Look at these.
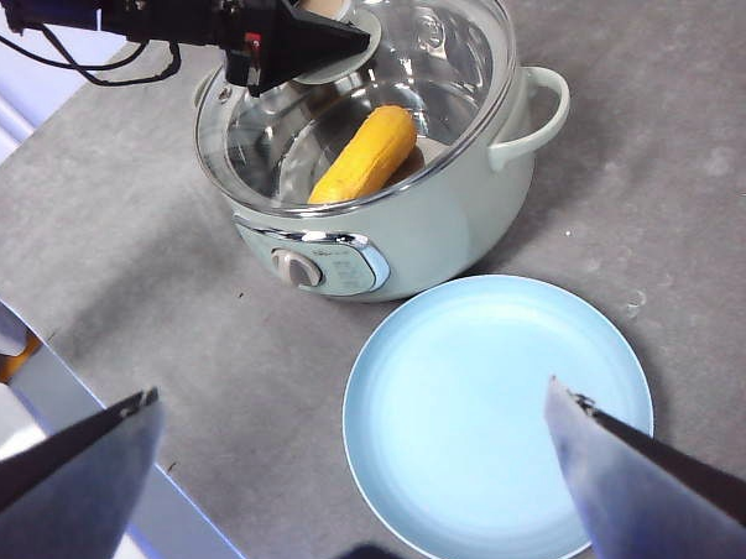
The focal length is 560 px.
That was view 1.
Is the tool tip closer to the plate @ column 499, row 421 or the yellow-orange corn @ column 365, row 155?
The plate.
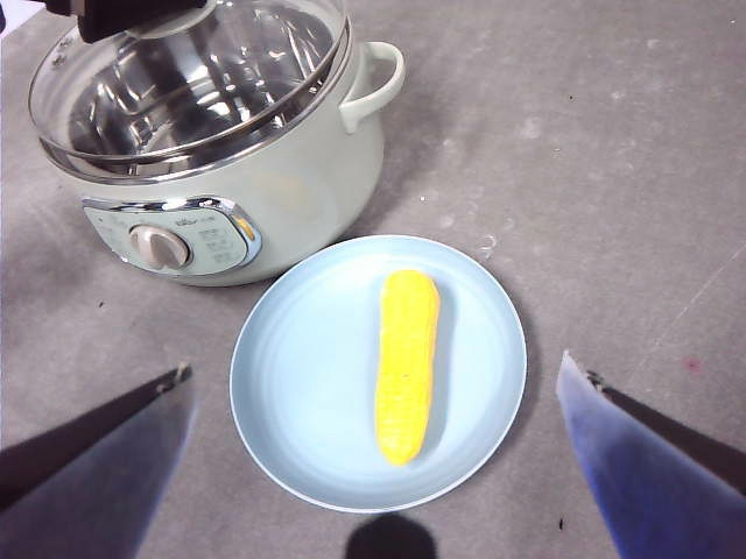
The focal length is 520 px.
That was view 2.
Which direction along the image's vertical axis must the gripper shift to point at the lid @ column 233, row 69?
Up.
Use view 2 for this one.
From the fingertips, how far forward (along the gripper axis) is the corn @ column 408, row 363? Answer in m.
About 0.172 m.
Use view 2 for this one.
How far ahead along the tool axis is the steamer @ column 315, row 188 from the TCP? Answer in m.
About 0.252 m.
